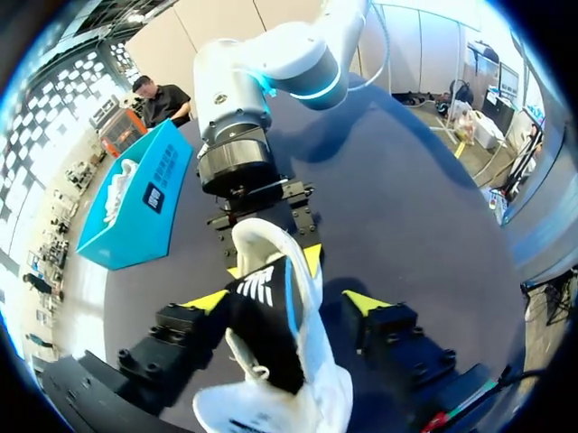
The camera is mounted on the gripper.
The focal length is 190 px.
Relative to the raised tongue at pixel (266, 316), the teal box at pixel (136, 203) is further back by 156 millimetres.
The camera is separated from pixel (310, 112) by 453 millimetres.
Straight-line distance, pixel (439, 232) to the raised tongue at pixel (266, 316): 268 millimetres.
